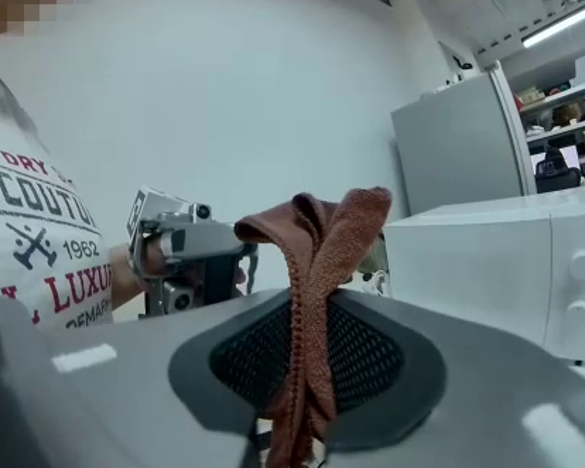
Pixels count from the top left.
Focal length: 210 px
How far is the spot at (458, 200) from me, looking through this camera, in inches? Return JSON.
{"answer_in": 29.5}
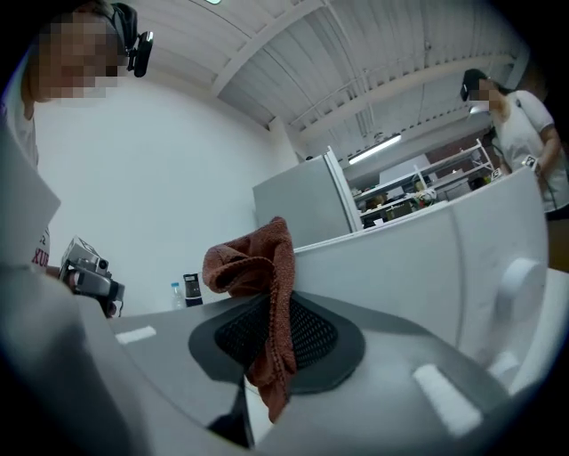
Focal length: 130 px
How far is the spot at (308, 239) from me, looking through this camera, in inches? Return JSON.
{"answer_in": 27.4}
